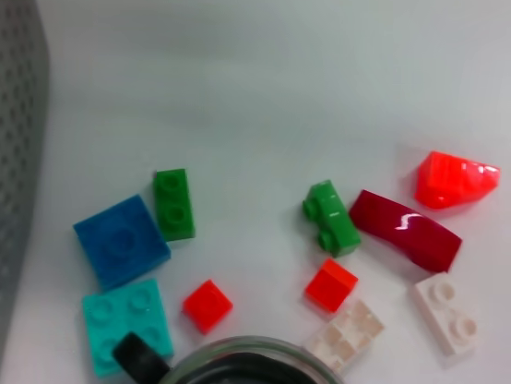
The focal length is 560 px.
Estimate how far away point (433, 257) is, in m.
0.241
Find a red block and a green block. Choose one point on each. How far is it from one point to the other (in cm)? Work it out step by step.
Red block: pixel (333, 282), depth ≈ 23.3 cm
Green block: pixel (323, 207), depth ≈ 24.7 cm
Gap in the image plane ≈ 3.0 cm
Depth gap = 24.7 − 23.3 = 1.4 cm
Distance = √(gap in the image plane² + depth gap²) = √(3.0² + 1.4²) = 3.3 cm
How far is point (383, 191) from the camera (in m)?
0.266
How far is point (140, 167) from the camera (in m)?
0.265
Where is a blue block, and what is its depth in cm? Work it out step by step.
Pixel: (122, 242)
Edges: (89, 259), (156, 227)
Size in the image = √((156 − 89)² + (259 − 227)²) = 74 px
Physical size ≈ 3.1 cm
Depth = focal length × physical size ÷ size in the image = 560 × 3.1 ÷ 74 = 23.5 cm
